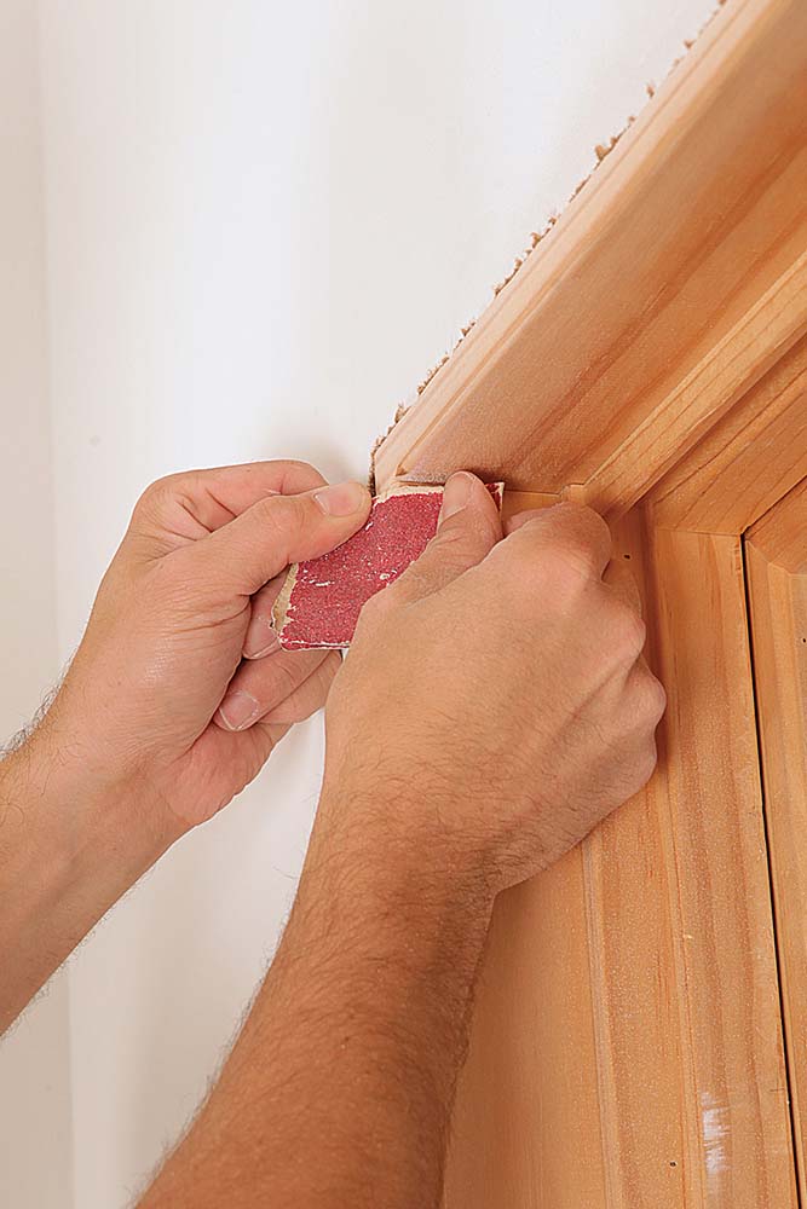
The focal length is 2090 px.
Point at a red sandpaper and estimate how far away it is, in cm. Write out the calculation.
Location: (357, 567)
Opposite edges: (280, 637), (500, 482)
Span in the image = sqrt((500 - 280)^2 + (637 - 482)^2) = 269 px
Actual span: about 7.5 cm
Distance from the camera = focal length * actual span / span in the image = 2090 * 7.5 / 269 = 58.3 cm
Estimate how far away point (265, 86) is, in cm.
69.5
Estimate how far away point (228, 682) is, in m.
0.64
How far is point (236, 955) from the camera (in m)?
0.70
